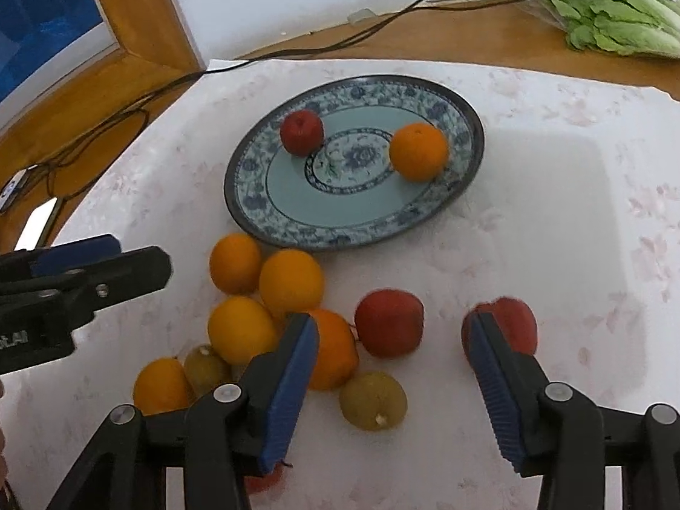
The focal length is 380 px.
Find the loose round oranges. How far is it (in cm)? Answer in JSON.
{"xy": [290, 282], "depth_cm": 16.7}
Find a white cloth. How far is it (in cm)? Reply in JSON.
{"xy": [607, 243], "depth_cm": 18.3}
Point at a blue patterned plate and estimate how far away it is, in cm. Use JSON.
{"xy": [274, 231], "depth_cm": 21.0}
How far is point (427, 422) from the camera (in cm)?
14.4
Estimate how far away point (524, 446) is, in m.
0.07
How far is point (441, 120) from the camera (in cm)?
25.7
